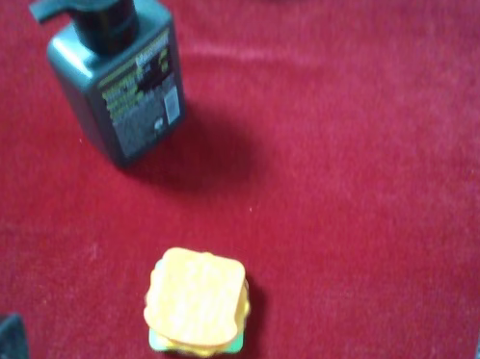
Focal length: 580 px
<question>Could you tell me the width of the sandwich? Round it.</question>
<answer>6cm</answer>
